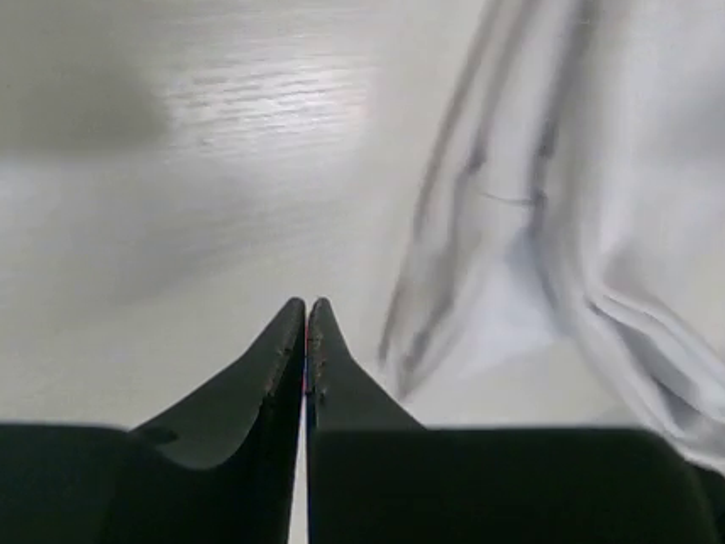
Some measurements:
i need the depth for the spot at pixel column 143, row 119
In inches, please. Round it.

I'd estimate 6 inches.

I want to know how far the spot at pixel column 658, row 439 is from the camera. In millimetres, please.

36 millimetres.

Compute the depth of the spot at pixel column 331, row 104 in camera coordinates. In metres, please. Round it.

Close to 0.17 metres.

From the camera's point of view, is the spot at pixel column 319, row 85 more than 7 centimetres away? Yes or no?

yes

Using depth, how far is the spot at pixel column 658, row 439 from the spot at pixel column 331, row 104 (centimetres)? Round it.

Looks like 15 centimetres.

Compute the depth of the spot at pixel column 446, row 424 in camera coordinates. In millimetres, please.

Looks like 336 millimetres.

